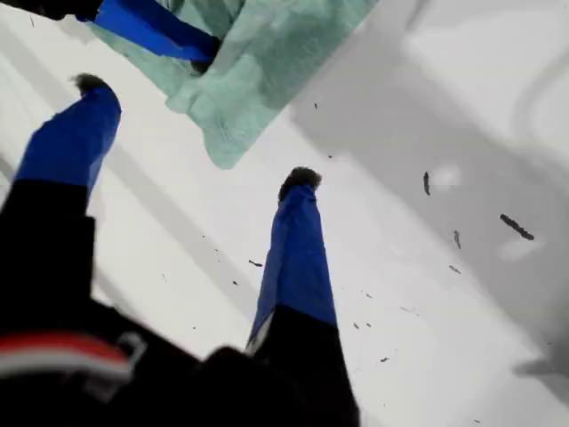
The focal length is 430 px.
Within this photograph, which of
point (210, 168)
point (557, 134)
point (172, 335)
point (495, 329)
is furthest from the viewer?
point (172, 335)

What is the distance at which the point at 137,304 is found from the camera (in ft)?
1.33

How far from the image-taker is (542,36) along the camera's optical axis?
14.7 cm

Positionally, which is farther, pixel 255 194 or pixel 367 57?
pixel 255 194

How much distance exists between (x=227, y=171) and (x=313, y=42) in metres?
0.10

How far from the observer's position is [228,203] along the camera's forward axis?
0.28 meters

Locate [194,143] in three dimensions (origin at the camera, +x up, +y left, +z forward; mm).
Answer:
(43, 54, 269)

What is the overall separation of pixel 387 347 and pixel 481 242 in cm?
8.9

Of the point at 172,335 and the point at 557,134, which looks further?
the point at 172,335

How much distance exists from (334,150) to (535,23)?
92 mm

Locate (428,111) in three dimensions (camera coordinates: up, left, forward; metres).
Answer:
(0.042, -0.059, 0.178)

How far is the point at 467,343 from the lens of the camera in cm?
21.8

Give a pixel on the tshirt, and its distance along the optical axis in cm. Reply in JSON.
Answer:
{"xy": [259, 62], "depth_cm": 20.7}

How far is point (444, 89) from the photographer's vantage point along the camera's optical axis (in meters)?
0.17

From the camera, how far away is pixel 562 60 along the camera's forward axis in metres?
0.15

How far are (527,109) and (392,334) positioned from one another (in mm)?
135

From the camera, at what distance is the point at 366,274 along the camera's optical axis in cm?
23.3

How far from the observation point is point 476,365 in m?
0.22
